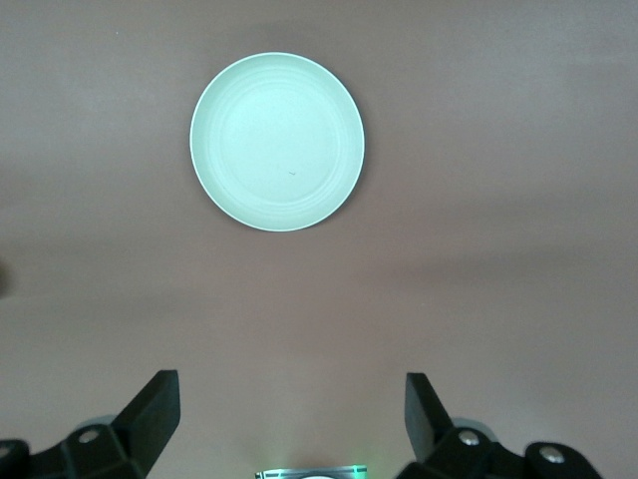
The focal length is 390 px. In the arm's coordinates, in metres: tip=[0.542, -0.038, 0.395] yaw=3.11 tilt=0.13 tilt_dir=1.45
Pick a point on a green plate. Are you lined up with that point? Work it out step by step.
Green plate: pixel (277, 143)
Going straight down, the gripper lands at: (313, 216)
Error right in the image ≈ -0.047 m
Error up in the image ≈ 0.099 m
Image right, in the arm's axes = (cos(yaw), sin(yaw)) = (cos(3.11), sin(3.11)) = (-1.000, 0.032)
Image up, in the arm's axes = (-sin(yaw), cos(yaw)) = (-0.032, -1.000)
Move = error right × image right + error up × image up = -0.047 × (-1.000, 0.032) + 0.099 × (-0.032, -1.000) = (0.044, -0.101) m
Target = tip + move = (0.542, -0.038) + (0.044, -0.101) = (0.586, -0.139) m
Distance to move = √(0.044² + (-0.101)²) = 0.110 m
Lined up (within 0.02 m)? 0.110 ≥ 0.02, so no
